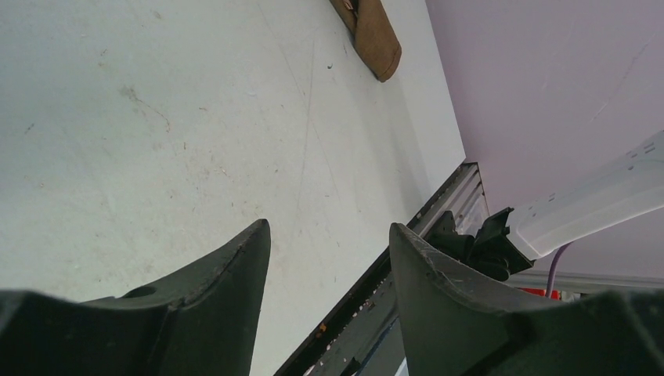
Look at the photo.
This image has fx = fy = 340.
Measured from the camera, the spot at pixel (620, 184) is 14 inches away.
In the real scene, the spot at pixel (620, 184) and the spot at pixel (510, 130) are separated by 15 inches, point to point.
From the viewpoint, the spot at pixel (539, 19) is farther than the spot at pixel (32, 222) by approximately 16 inches.
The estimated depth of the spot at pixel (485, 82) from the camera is 27 inches.
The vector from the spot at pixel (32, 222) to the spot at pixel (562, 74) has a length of 30 inches.
